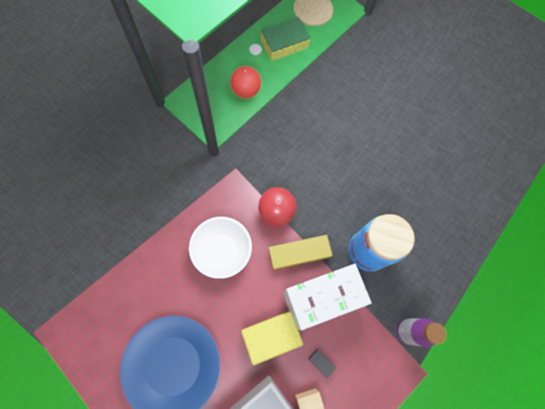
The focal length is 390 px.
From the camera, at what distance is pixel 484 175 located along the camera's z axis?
0.785m

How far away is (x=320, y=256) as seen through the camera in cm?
69.9

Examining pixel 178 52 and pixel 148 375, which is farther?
pixel 178 52

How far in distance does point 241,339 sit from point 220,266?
13.1 centimetres

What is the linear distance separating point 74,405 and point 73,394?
0.101 ft

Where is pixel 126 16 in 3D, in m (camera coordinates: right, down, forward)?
(-0.207, -0.267, 0.557)

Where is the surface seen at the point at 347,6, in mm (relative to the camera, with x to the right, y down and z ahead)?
(167, -444, 881)

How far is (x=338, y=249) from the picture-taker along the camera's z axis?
2.384 ft

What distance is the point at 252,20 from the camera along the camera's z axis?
33.99 inches

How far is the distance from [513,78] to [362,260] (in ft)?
1.826

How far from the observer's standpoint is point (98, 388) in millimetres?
640

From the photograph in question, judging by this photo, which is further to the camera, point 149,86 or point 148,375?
point 149,86

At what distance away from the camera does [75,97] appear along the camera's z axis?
31.00 inches

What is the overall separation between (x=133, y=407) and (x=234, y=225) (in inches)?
13.09

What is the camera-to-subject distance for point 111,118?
2.554 feet

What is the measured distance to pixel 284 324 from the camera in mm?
651

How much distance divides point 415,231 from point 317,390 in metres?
0.337

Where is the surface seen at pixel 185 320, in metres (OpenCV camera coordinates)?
(-0.147, 0.196, 0.661)

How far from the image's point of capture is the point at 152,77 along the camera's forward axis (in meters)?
0.696

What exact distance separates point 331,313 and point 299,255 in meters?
0.123

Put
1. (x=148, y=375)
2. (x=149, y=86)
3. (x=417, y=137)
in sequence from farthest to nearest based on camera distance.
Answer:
(x=417, y=137), (x=149, y=86), (x=148, y=375)

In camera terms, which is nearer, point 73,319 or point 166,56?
point 73,319

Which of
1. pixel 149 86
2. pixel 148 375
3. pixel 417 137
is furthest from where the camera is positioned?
pixel 417 137
